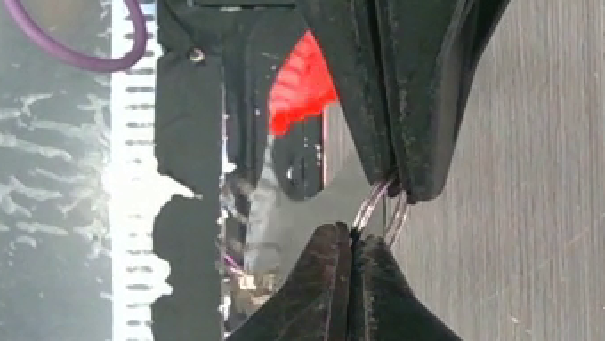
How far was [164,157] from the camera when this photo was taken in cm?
47.5

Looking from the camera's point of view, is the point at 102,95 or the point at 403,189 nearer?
the point at 403,189

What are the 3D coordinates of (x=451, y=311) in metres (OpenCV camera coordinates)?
(0.091, 0.086, 0.464)

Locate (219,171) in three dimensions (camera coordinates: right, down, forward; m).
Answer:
(-0.049, 0.000, 0.473)

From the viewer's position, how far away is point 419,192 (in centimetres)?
14.9

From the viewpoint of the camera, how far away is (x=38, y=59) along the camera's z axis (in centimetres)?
48.1

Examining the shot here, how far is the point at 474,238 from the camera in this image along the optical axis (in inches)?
18.21

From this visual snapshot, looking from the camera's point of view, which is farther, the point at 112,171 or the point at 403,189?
the point at 112,171

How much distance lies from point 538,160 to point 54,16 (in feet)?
1.010

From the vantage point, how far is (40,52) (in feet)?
1.580

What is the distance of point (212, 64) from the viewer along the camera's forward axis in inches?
18.55

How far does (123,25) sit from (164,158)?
8.5 centimetres

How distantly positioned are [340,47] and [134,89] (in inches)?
14.54

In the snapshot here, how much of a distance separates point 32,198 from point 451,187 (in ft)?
0.835

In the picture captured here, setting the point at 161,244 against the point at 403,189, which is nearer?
the point at 403,189

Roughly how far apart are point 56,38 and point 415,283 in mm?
265

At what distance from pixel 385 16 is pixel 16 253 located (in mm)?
415

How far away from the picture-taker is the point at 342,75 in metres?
0.130

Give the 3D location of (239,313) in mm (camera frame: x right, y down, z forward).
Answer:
(-37, 87, 474)

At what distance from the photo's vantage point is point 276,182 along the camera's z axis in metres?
0.471

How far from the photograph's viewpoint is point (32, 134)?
1.581 ft
